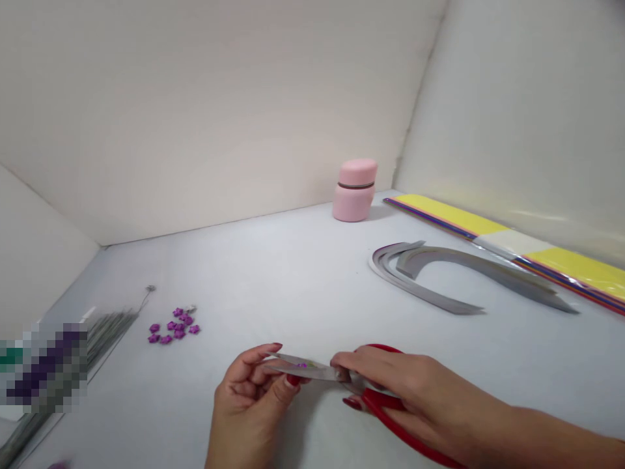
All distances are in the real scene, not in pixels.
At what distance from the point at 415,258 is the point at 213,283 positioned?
35.1cm

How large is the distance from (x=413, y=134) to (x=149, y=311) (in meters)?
0.724

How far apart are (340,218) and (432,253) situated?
0.193 m

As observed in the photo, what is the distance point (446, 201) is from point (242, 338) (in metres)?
0.555

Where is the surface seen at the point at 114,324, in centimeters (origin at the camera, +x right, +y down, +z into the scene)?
(-29.3, 18.2, 23.5)

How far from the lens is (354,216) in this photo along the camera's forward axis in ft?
1.663

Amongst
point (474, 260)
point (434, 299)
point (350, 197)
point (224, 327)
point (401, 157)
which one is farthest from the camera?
point (401, 157)

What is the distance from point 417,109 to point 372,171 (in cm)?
24.3

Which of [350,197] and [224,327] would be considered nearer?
[224,327]

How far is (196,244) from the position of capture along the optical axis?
41.2cm

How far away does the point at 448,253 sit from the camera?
1.373ft

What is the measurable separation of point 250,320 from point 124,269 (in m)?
0.298

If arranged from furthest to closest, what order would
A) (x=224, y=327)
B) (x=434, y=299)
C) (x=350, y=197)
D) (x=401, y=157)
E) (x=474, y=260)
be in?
1. (x=401, y=157)
2. (x=350, y=197)
3. (x=474, y=260)
4. (x=434, y=299)
5. (x=224, y=327)

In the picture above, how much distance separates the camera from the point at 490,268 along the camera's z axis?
38.9 centimetres

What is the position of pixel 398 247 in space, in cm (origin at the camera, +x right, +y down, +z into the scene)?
(14.0, 3.1, 41.2)

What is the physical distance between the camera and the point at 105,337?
220 millimetres

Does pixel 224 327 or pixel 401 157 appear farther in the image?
pixel 401 157

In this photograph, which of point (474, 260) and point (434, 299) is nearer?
point (434, 299)

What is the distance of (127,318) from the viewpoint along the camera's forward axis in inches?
9.77

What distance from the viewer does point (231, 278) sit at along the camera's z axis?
1.100 feet

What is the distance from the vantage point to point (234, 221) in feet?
1.666

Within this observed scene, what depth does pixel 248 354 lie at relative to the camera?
184 millimetres

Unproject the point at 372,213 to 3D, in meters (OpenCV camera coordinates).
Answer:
(0.134, -0.069, 0.553)
